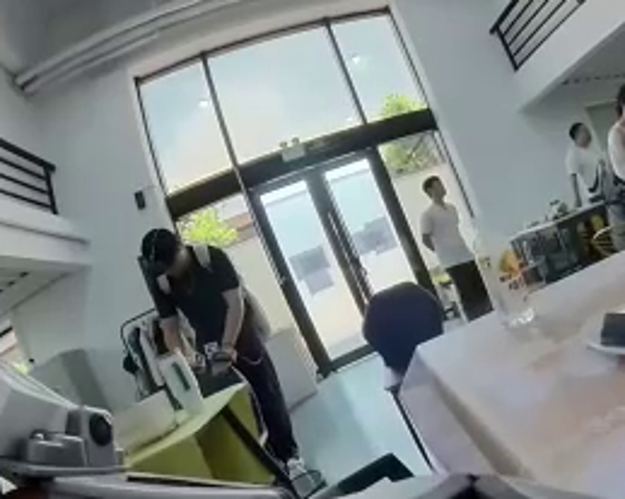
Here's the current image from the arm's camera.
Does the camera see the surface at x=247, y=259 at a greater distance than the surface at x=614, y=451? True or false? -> true
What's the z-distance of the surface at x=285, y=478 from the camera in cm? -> about 162 cm
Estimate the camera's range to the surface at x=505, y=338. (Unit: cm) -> about 49 cm
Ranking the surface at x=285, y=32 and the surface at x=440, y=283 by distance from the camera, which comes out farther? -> the surface at x=285, y=32
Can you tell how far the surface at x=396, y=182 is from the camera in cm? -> about 450 cm
